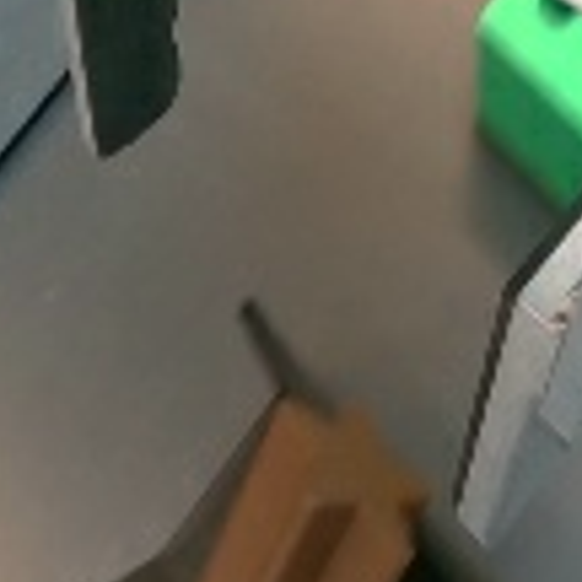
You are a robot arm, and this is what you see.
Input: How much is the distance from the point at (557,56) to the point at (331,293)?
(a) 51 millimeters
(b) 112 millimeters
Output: b
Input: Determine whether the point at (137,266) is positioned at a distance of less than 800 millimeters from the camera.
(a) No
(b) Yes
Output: b
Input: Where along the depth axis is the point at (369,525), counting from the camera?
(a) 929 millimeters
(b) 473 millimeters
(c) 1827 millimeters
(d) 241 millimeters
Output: d
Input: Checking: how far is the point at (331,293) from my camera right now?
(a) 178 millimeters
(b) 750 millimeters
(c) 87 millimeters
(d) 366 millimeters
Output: d
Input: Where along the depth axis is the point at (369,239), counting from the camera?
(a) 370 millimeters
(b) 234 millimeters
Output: a
